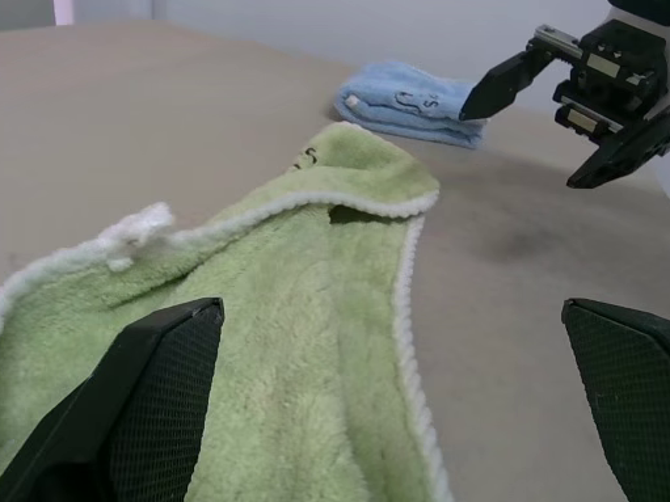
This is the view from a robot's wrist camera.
Depth estimate for the surface at (152, 248), please. [centimeters] Format: JSON
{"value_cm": 20.7}
How much is the distance from the surface at (70, 3) to the white loop tag near (142, 228) in centimeters? Format: JSON
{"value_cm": 88.6}
From where this photo was taken, how far away is the surface at (539, 307) in centimeters? Format: JSON
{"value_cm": 27.3}
